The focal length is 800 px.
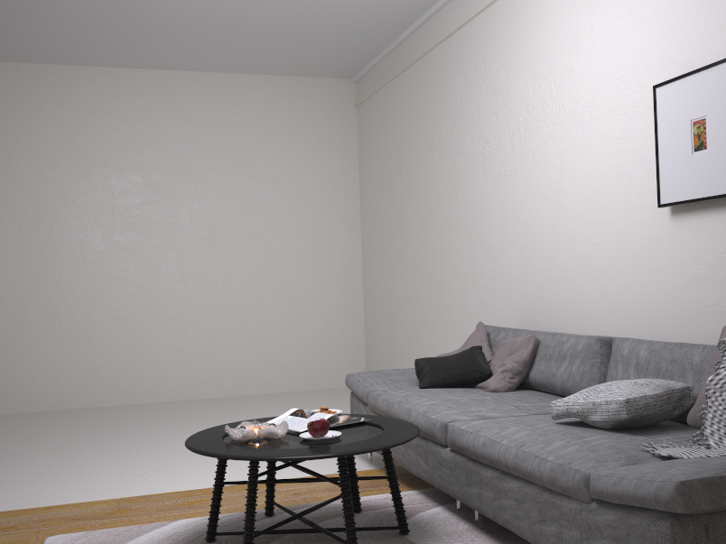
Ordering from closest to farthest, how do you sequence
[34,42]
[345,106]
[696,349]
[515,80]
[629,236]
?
[696,349] → [629,236] → [515,80] → [34,42] → [345,106]

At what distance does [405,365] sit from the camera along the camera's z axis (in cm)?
721

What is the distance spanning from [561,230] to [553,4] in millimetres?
1328

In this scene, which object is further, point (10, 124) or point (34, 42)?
point (10, 124)

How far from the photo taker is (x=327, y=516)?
3.55m

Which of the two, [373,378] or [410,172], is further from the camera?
[410,172]

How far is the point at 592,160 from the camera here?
434cm

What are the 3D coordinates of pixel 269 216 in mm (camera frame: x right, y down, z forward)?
(-942, -564, 8082)

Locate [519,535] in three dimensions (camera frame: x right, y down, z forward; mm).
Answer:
(563, 946, 2859)

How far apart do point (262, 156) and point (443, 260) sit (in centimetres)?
264

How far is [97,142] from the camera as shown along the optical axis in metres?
7.60

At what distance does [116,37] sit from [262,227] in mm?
2259

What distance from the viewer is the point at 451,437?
3383 mm

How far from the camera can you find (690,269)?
3.63 m

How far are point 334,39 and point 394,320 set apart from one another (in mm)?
2594

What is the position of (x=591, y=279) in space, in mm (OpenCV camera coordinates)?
(1257, 40, 4389)

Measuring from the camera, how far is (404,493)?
3895 millimetres

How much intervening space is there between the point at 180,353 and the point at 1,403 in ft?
5.35

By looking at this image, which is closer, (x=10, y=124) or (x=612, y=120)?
(x=612, y=120)

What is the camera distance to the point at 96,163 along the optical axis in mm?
7598

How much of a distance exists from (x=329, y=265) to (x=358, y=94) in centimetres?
180

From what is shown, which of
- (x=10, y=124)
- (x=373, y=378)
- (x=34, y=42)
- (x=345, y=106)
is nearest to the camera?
(x=373, y=378)

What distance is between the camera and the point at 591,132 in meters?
4.34
